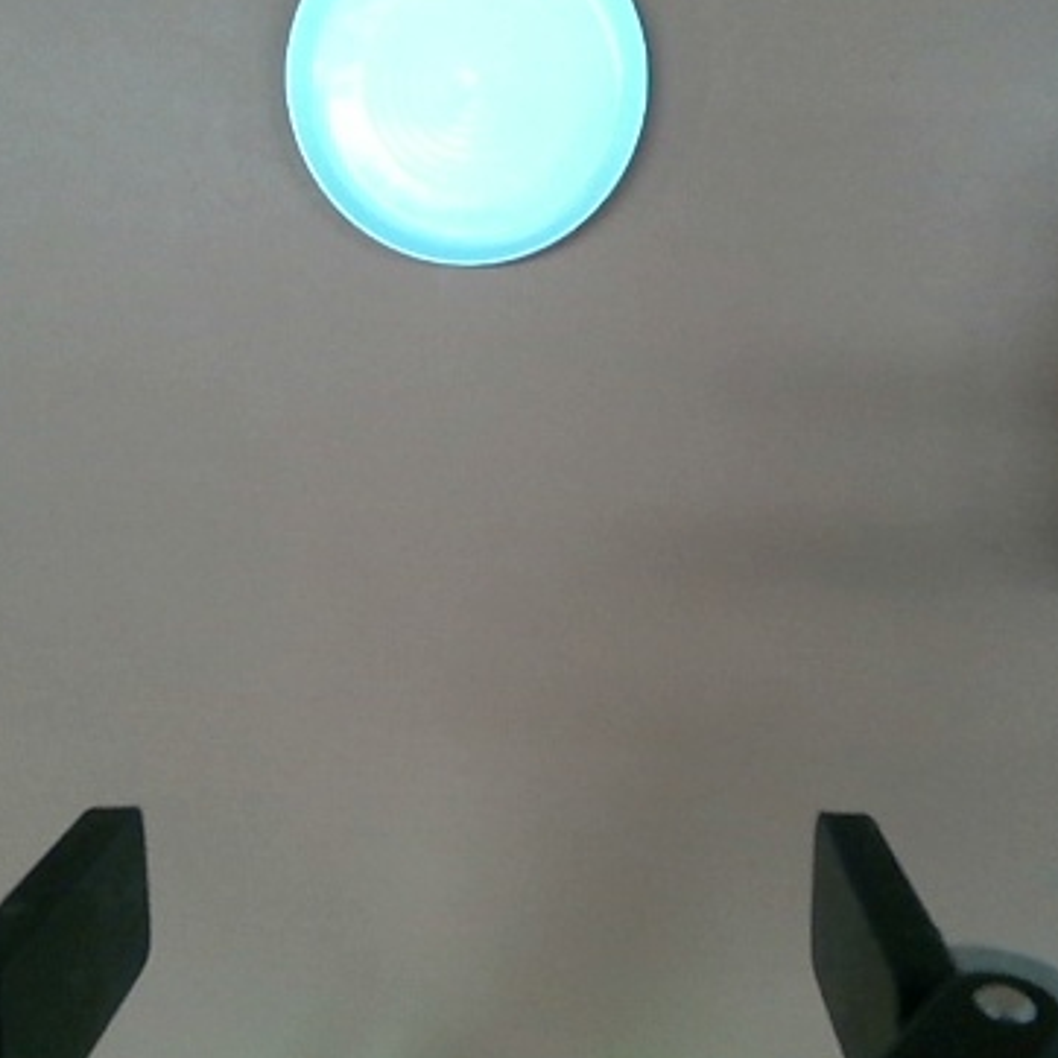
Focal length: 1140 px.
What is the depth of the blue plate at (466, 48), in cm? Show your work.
Actual size ~ 18.5 cm
Edge pixels: (287, 77), (647, 77)
Size in pixels = 647 - 287 = 360 px
Depth = focal length * actual size / size in pixels = 1140 * 18.5 / 360 = 58.6 cm
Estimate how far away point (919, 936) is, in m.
0.118
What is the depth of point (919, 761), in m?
0.661
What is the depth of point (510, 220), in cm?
59.9
